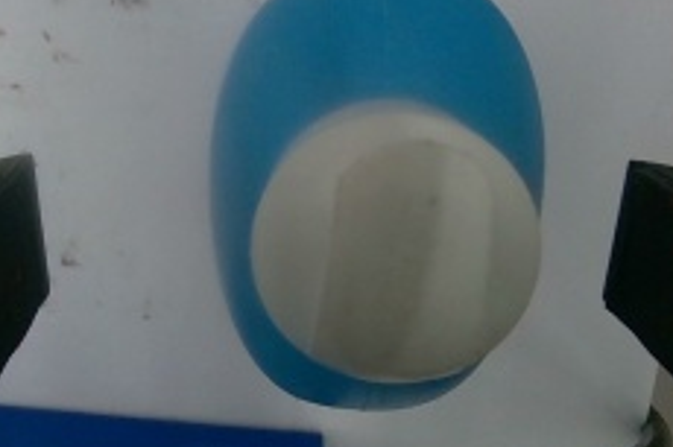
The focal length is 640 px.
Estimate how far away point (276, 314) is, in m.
0.074
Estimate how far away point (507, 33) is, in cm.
24.0
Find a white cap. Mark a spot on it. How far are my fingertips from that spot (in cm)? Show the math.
Where the fingertips would meet: at (315, 184), depth ≈ 11.4 cm
White cap: at (393, 235), depth ≈ 6.6 cm
Ahead = object depth − fingertip depth = 6.6 − 11.4 = -4.8 cm
Right of the fingertips ≈ 0.4 cm
Down from the fingertips ≈ 0.2 cm
Distance = √(ahead² + right² + down²) = √((-4.8)² + 0.4² + 0.2²) = 4.8 cm
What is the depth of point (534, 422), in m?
0.276
